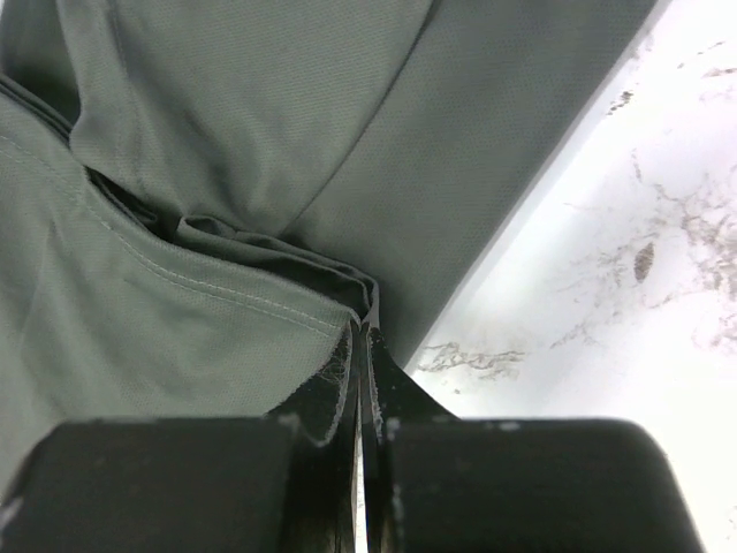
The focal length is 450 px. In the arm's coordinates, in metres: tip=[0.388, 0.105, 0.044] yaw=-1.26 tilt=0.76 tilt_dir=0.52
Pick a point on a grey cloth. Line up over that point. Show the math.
Grey cloth: at (200, 152)
Spot straight below the gripper: (373, 323)
Gap right in the image ≈ -0.062 m
Gap up in the image ≈ 0.065 m
Image right, in the arm's axes = (cos(yaw), sin(yaw)) = (cos(-1.26), sin(-1.26)) = (0.306, -0.952)
Image up, in the arm's axes = (-sin(yaw), cos(yaw)) = (0.952, 0.306)
Move = gap right · image right + gap up · image up = -0.062 · (0.306, -0.952) + 0.065 · (0.952, 0.306) = (0.043, 0.079) m
New position = tip + move = (0.388, 0.105) + (0.043, 0.079) = (0.431, 0.184) m
Distance to move = √(0.043² + 0.079²) = 0.090 m
Lined up before moving (within 0.02 m)? 0.090 ≥ 0.02, so no
